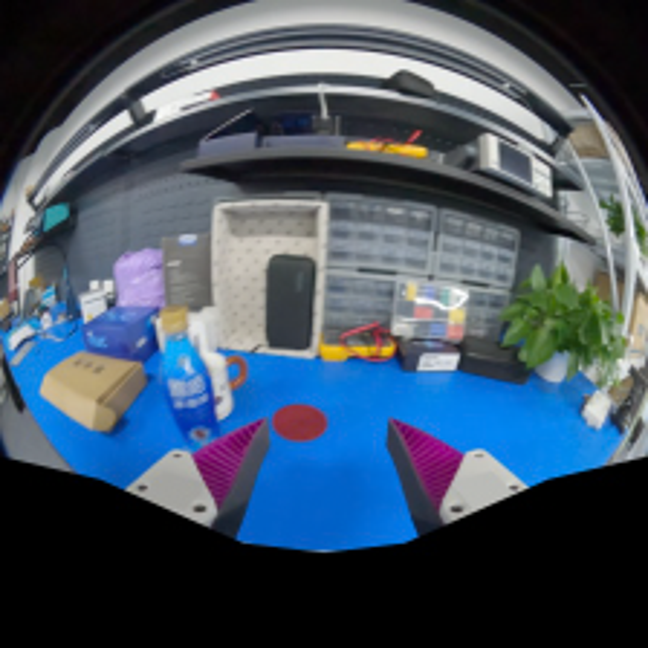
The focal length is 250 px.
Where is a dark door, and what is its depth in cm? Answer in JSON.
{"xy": [290, 302], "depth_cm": 54.3}
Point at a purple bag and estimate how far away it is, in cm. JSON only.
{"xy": [137, 282], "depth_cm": 55.6}
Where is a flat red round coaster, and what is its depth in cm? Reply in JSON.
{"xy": [302, 423], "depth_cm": 38.3}
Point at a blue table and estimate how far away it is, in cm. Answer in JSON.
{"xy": [406, 391], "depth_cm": 48.1}
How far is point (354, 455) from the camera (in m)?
0.326
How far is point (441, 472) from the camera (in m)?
0.082
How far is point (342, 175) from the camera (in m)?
0.599
